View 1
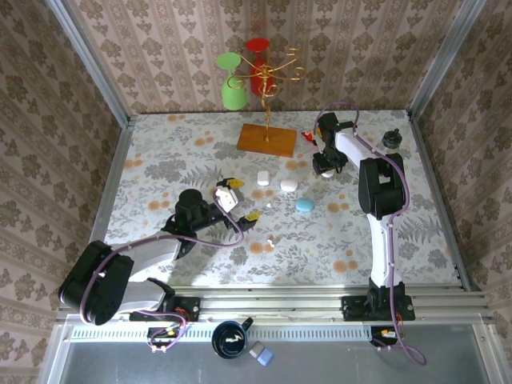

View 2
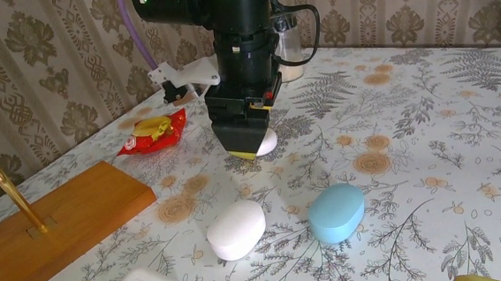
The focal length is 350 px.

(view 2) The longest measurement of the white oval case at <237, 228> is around 2.3in.
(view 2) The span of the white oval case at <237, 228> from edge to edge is 1.6in.
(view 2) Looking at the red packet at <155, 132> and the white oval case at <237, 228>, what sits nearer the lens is the white oval case.
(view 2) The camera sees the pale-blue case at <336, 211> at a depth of 11.6in.
